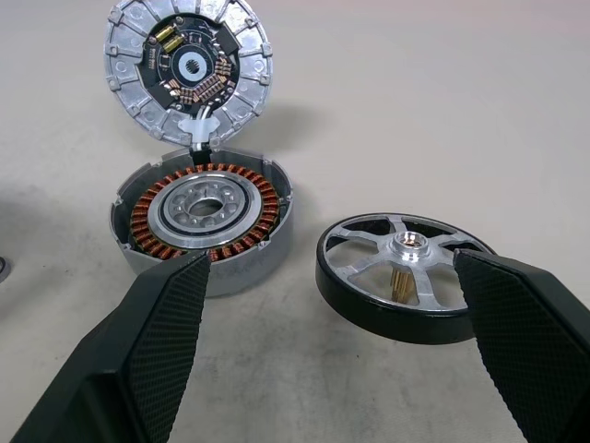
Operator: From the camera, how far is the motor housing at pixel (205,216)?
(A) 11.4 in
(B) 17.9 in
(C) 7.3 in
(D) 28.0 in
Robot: C
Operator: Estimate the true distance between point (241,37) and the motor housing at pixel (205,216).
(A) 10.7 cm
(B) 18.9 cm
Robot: A
